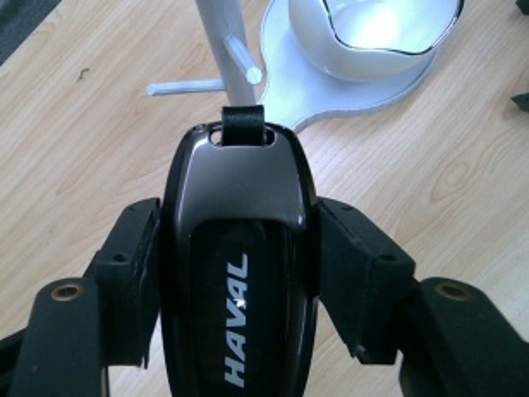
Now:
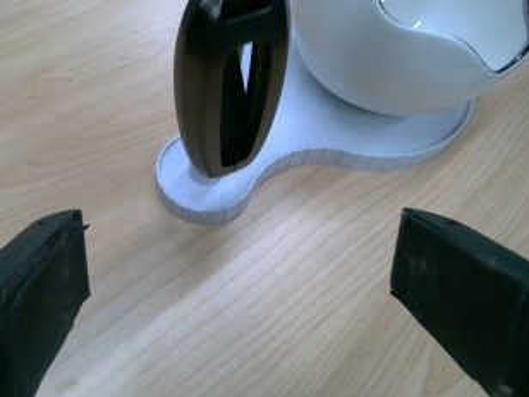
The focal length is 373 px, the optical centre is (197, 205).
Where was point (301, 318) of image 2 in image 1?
hidden
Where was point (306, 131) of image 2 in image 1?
[314, 101]
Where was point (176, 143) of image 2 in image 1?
hidden
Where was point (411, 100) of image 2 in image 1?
[373, 78]
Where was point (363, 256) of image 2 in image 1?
[356, 176]
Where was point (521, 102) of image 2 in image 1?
[491, 22]
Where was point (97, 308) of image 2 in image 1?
hidden
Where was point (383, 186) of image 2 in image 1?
[371, 125]
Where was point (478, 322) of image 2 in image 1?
on the gripper
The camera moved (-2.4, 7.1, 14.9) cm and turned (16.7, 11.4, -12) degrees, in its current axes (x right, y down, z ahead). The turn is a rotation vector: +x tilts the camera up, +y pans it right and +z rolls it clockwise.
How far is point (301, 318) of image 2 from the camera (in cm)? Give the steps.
In image 1: hidden, so can't triangulate
Depth by eye ≈ 19.1 cm
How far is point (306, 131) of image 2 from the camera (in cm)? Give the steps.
In image 1: (314, 101)
Lens distortion: small
Without the rotation = (314, 101) rotated by (-16.7, -11.4, 12) degrees = (241, 231)
Disparity in y = 231 - 131 = 100 px
Pixels from centre = 231 - 205 = 26 px
Depth = (focal length * move down - pixels from centre * move ahead) / disparity = (373 * 7.1 - 26 * 14.9) / 100 = (2648.3 - 387.4) / 100 = 2260.9 / 100 = 22.6 cm
